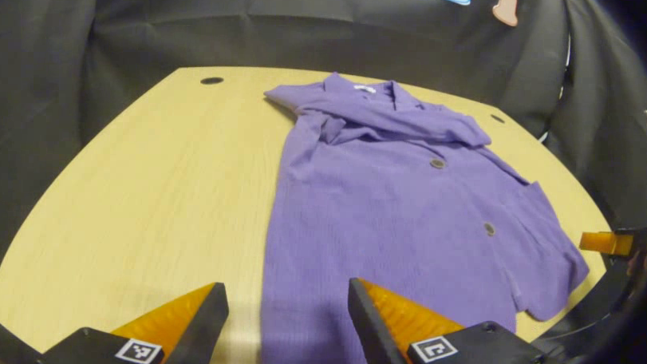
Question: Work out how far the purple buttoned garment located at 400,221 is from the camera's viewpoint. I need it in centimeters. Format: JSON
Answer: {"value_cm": 26.0}

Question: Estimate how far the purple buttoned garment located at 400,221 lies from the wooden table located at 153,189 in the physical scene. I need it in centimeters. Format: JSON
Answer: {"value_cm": 27.6}

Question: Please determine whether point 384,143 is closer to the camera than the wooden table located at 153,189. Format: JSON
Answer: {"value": false}

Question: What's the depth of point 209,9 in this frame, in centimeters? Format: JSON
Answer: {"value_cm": 56.6}

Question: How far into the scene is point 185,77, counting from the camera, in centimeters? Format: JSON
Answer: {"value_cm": 57.0}

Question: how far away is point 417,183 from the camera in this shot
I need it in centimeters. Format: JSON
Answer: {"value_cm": 31.5}

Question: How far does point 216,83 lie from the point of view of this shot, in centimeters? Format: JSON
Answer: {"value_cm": 54.2}

